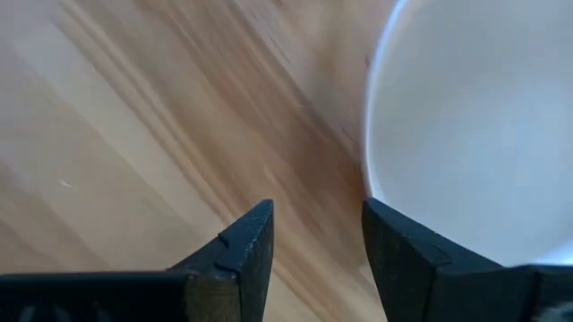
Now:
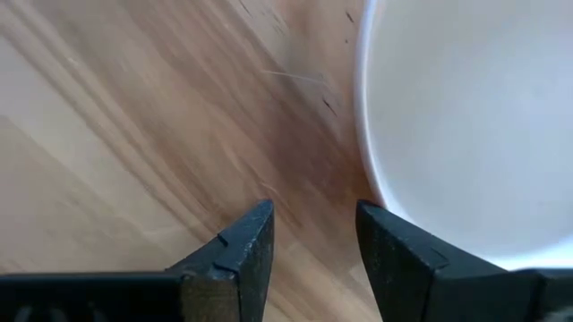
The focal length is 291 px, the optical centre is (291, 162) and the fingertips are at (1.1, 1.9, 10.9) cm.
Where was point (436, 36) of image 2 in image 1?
[439, 78]
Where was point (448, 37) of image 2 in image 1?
[449, 79]
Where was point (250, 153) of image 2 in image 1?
[280, 168]
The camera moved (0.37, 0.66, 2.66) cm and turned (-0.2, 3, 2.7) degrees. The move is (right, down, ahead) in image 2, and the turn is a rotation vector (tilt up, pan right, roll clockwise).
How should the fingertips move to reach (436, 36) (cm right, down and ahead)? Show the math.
Match in image 1: (439, 78)
Lens distortion: small
Without the rotation = (439, 78) rotated by (0.2, -3, -2.7) degrees = (416, 73)
Parallax in y = 73 - 36 = 37 px
Pixels from centre = 73 - 162 = -89 px
Depth = (focal length · move down - pixels from centre · move ahead) / parallax = (291 · 0.66 - (-89) · 2.66) / 37 = (192.06 - (-236.74)) / 37 = 428.8 / 37 = 11.6 cm
Right of the camera = (x - centre x) · depth / focal length = (436 - 291) · 11.6 / 291 = 5.8 cm
Down from the camera = (y - centre y) · depth / focal length = (36 - 162) · 11.6 / 291 = -5.0 cm
Offset = (right, down, depth) - fingertips = (5.8, -5.0, 11.6) - (1.1, 1.9, 10.9) = (4.7, -6.9, 0.7) cm
Would the fingertips close on that exact spot? no
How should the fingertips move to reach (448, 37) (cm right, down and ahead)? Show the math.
Match in image 1: (449, 79)
Lens distortion: small
Without the rotation = (449, 79) rotated by (0.2, -3, -2.7) degrees = (426, 73)
Parallax in y = 73 - 37 = 36 px
Pixels from centre = 73 - 162 = -89 px
Depth = (focal length · move down - pixels from centre · move ahead) / parallax = (291 · 0.66 - (-89) · 2.66) / 36 = (192.06 - (-236.74)) / 36 = 428.8 / 36 = 11.9 cm
Right of the camera = (x - centre x) · depth / focal length = (448 - 291) · 11.9 / 291 = 6.4 cm
Down from the camera = (y - centre y) · depth / focal length = (37 - 162) · 11.9 / 291 = -5.1 cm
Offset = (right, down, depth) - fingertips = (6.4, -5.1, 11.9) - (1.1, 1.9, 10.9) = (5.3, -7.0, 1.0) cm
Would the fingertips close on that exact spot? no
